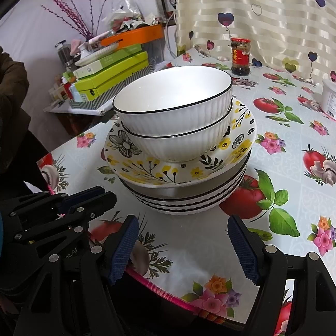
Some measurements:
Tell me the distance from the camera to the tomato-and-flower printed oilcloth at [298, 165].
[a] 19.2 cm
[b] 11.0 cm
a
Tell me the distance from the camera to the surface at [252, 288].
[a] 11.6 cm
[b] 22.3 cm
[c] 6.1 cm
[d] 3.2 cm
a
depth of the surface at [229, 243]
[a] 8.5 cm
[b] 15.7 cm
b
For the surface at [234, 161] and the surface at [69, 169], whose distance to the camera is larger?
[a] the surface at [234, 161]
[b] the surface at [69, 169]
b
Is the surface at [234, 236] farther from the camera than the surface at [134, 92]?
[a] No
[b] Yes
a
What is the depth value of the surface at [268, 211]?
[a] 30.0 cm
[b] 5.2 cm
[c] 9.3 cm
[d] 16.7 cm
d
